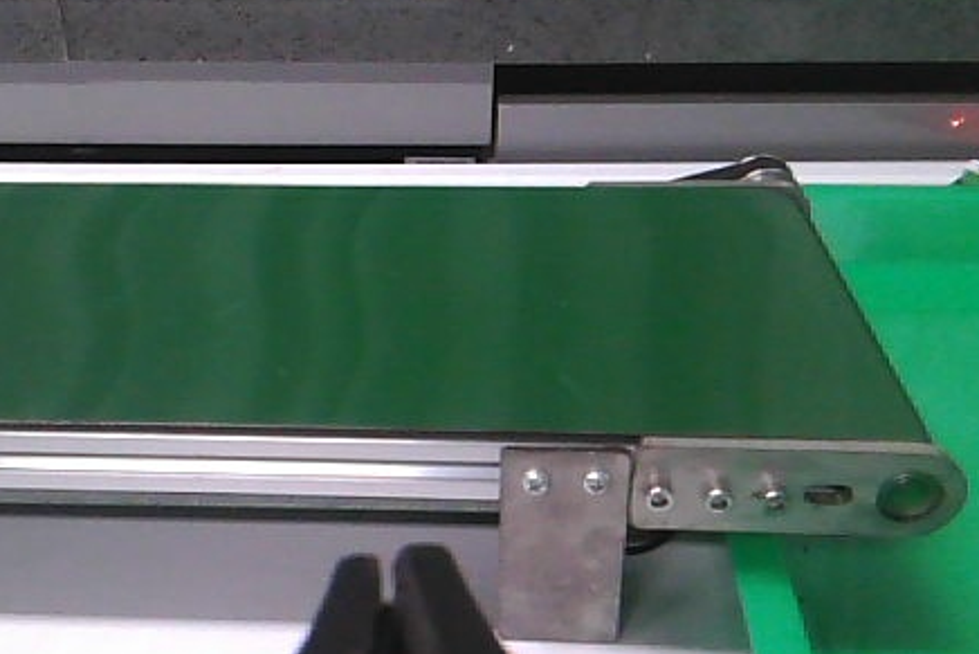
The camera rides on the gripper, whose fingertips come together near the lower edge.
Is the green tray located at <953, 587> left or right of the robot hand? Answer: Right.
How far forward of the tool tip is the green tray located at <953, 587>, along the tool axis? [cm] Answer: 18.1 centimetres.
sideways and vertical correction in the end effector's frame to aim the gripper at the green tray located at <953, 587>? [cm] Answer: Right by 16.1 centimetres, then down by 11.1 centimetres.
